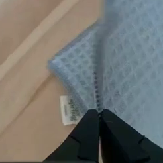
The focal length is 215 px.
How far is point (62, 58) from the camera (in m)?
0.190
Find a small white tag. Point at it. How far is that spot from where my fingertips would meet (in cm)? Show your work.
Where the fingertips would meet: pixel (98, 123), depth: about 11.0 cm
Small white tag: pixel (68, 109), depth: about 18.1 cm
Forward = object depth - fingertip depth = 18.1 - 11.0 = 7.1 cm
Right of the fingertips: about -1.8 cm
Down from the fingertips: about 0.1 cm
Distance = sqrt(forward^2 + right^2 + down^2) = sqrt(7.1^2 + (-1.8)^2 + 0.1^2) = 7.3 cm
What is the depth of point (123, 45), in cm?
17.5
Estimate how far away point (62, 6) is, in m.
0.204
